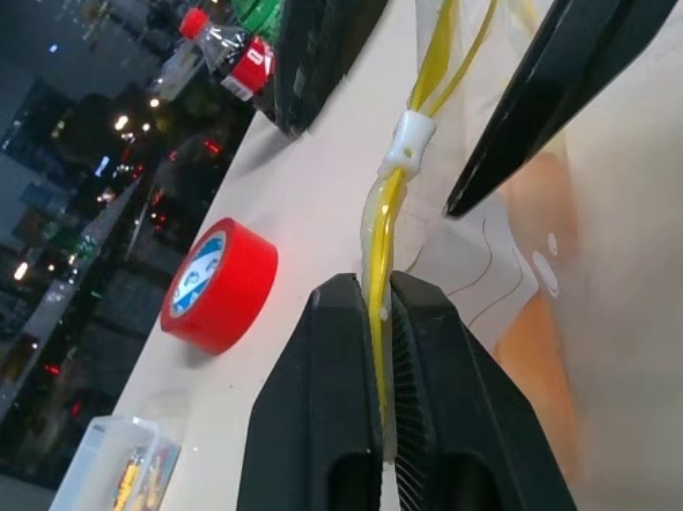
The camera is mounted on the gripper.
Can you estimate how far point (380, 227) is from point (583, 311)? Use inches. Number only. 5.2
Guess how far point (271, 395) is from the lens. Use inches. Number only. 2.7
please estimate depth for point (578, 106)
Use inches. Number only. 3.6
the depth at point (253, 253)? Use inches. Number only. 16.8
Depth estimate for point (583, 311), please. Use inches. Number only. 7.6
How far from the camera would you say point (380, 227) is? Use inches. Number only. 3.6
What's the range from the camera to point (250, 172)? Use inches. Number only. 25.5
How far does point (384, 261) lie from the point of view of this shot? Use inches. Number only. 3.5
